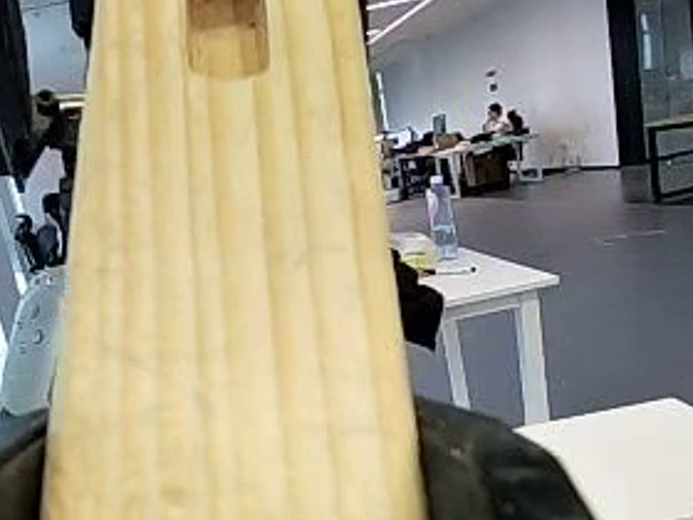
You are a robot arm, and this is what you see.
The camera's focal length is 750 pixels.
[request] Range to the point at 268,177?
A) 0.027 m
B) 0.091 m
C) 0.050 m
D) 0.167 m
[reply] B
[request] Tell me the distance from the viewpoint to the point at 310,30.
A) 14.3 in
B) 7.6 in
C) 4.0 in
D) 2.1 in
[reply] C
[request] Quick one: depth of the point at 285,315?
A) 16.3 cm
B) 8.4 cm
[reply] B
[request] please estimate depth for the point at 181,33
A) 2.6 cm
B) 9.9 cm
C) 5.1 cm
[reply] B
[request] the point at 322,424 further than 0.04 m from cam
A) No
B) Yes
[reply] B
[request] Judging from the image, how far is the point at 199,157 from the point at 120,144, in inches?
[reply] 0.4 in.
